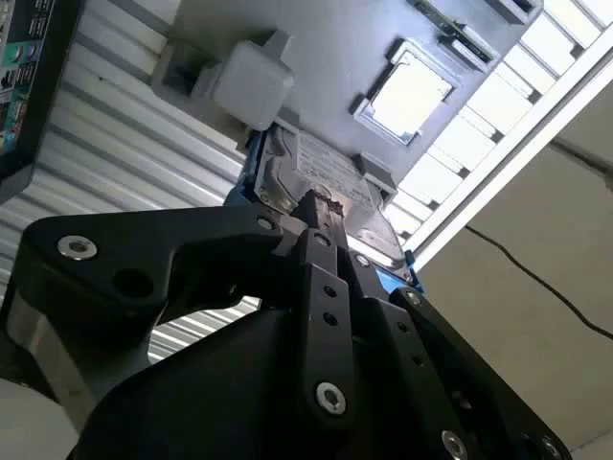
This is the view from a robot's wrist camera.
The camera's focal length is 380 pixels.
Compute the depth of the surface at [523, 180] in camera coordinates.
47.2 inches
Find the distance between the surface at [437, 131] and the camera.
12.0 inches
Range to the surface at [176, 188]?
13.7 inches
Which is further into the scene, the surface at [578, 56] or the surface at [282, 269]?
the surface at [578, 56]
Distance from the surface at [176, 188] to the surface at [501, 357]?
72.0 inches
